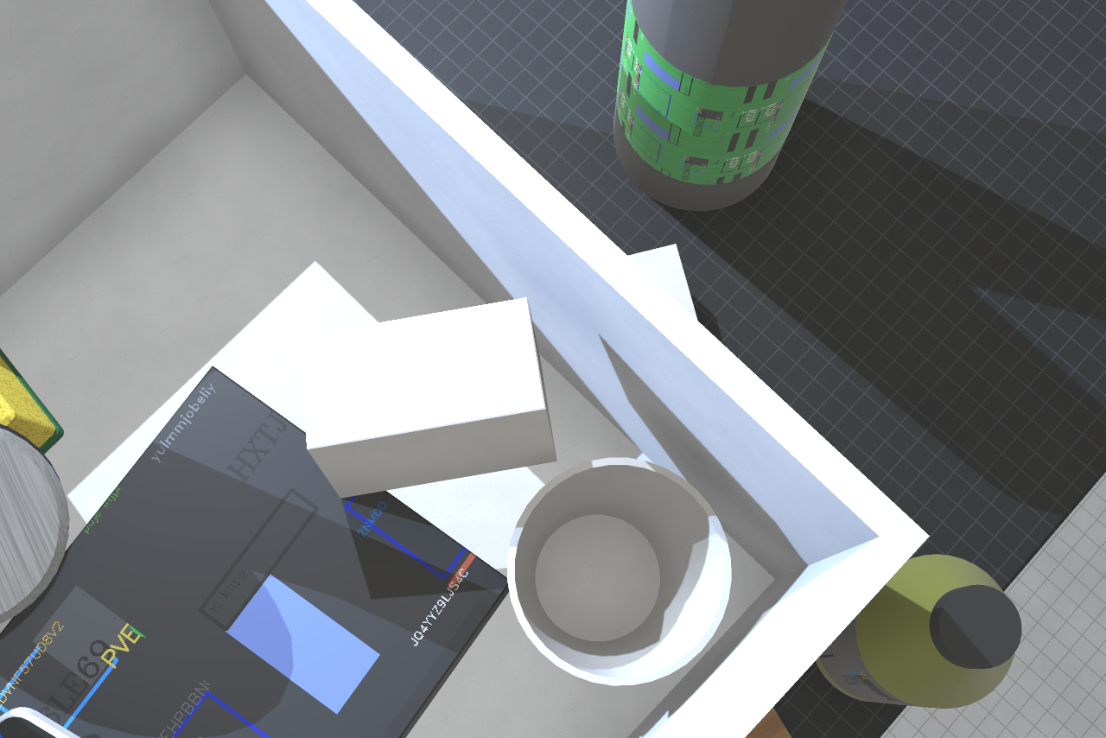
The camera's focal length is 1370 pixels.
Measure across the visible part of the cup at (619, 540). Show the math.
Real size ≈ 9.0 cm
Edges: (619, 458), (619, 684)
Apparent size = 684 − 458 = 226 px
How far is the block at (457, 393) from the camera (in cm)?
51.7
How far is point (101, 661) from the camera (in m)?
0.549
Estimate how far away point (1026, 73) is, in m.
0.727
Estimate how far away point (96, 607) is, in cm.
55.4
